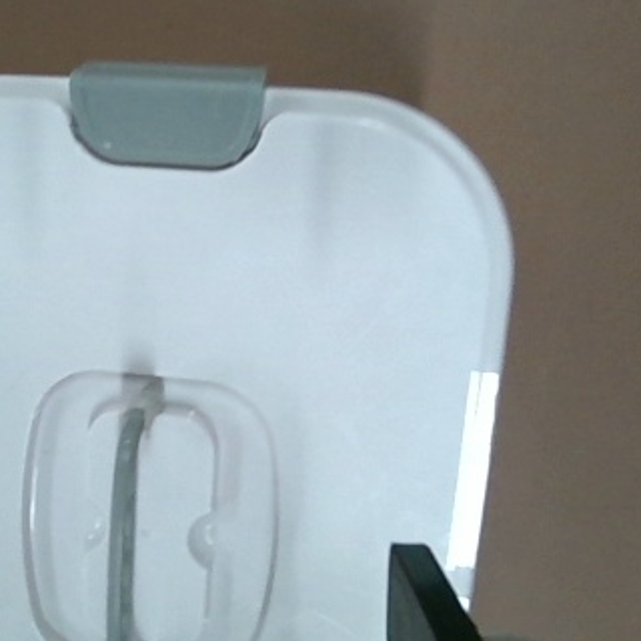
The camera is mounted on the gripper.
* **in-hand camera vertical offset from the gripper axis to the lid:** Up 23 millimetres.
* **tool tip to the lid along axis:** 117 millimetres.
